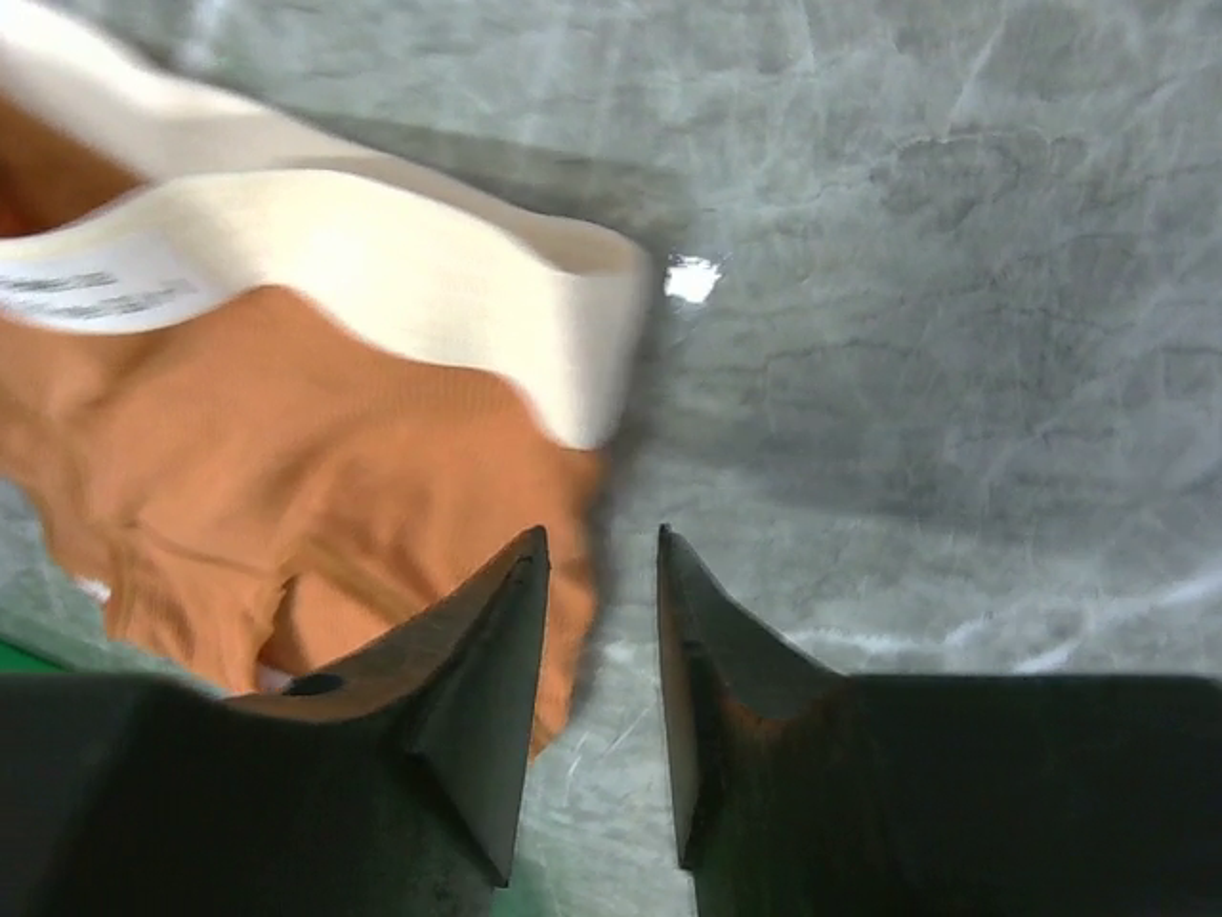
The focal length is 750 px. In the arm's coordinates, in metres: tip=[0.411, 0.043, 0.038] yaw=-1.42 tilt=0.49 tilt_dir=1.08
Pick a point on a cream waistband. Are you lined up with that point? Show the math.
Cream waistband: pixel (447, 276)
Going straight down, the gripper lands at: (647, 477)
Error right in the image ≈ -0.036 m
Error up in the image ≈ 0.047 m
Image right, in the arm's axes = (cos(yaw), sin(yaw)) = (cos(-1.42), sin(-1.42)) = (0.150, -0.989)
Image up, in the arm's axes = (-sin(yaw), cos(yaw)) = (0.989, 0.150)
Move = error right × image right + error up × image up = -0.036 × (0.150, -0.989) + 0.047 × (0.989, 0.150) = (0.041, 0.043) m
New position = tip + move = (0.411, 0.043) + (0.041, 0.043) = (0.452, 0.086) m
Distance to move = √(0.041² + 0.043²) = 0.059 m
Lined up (within 0.02 m)? 0.059 ≥ 0.02, so no
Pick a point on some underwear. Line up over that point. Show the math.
Underwear: pixel (308, 371)
Going straight down, the gripper lands at: (647, 477)
Error right in the image ≈ -0.082 m
Error up in the image ≈ 0.017 m
Image right, in the arm's axes = (cos(yaw), sin(yaw)) = (cos(-1.42), sin(-1.42)) = (0.150, -0.989)
Image up, in the arm's axes = (-sin(yaw), cos(yaw)) = (0.989, 0.150)
Move = error right × image right + error up × image up = -0.082 × (0.150, -0.989) + 0.017 × (0.989, 0.150) = (0.005, 0.084) m
New position = tip + move = (0.411, 0.043) + (0.005, 0.084) = (0.416, 0.127) m
Distance to move = √(0.005² + 0.084²) = 0.084 m
Already lined up (within 0.02 m)? 0.084 ≥ 0.02, so no
